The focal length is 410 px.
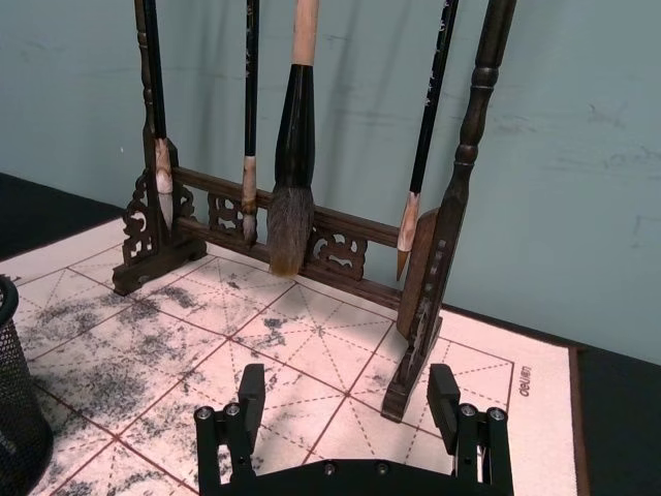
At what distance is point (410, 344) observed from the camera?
0.26m

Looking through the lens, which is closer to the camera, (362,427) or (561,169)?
(362,427)

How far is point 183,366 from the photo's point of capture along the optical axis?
28.5cm

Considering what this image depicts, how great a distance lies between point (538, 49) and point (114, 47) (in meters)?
0.42

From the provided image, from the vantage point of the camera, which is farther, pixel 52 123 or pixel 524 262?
pixel 52 123

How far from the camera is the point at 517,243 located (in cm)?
35.0

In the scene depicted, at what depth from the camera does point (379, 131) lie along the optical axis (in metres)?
0.37

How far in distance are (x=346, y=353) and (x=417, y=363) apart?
63 mm

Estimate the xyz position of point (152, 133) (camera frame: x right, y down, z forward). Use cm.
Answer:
(-14.7, -9.5, 33.0)

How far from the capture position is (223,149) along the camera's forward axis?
0.45 metres

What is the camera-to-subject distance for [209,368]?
0.933 feet

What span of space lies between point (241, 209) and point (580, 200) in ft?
0.89

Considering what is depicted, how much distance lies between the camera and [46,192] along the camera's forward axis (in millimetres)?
518

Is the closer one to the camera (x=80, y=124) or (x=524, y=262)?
(x=524, y=262)

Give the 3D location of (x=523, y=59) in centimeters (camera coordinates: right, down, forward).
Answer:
(14.5, -14.4, 30.4)

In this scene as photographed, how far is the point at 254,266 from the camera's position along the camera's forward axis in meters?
0.41

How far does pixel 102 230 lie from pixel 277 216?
0.29m

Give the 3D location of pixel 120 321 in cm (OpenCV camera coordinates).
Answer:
(-16.9, 5.8, 32.2)

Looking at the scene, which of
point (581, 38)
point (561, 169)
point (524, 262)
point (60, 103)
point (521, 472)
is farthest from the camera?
point (60, 103)

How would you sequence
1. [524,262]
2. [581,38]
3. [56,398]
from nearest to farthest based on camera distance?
1. [56,398]
2. [581,38]
3. [524,262]

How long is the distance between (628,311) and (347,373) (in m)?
0.24

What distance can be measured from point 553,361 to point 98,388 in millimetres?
330

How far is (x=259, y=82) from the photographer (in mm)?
404
